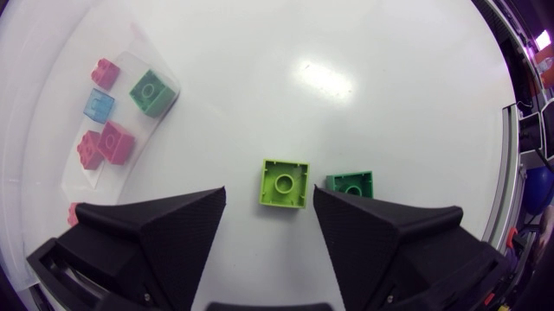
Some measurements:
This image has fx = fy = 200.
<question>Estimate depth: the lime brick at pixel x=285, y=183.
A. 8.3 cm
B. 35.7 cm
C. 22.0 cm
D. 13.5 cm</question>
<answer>D.</answer>
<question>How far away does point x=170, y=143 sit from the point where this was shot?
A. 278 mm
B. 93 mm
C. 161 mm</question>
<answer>C.</answer>
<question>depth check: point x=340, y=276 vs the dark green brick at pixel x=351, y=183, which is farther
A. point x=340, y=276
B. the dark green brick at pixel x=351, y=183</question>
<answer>B.</answer>
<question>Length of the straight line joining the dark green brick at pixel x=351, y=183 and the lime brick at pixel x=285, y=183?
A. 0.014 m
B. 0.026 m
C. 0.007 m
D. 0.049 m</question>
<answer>D.</answer>
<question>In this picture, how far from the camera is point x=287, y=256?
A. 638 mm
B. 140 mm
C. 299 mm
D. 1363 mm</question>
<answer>B.</answer>
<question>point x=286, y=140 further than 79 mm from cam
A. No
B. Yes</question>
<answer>B.</answer>
